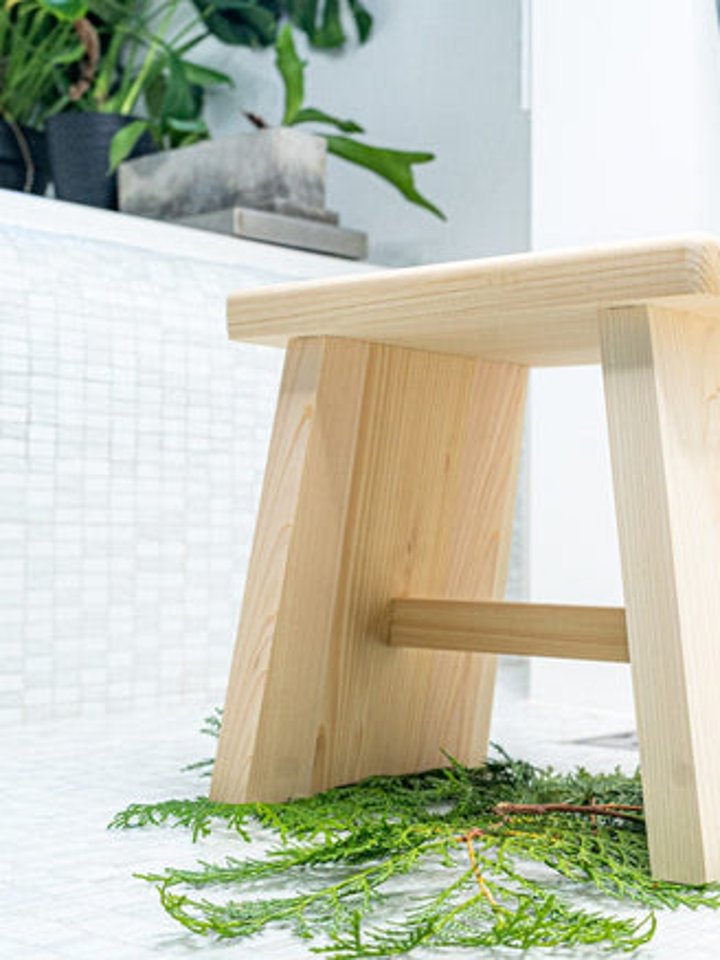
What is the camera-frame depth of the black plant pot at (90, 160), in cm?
174.8
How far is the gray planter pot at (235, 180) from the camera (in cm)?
171.3
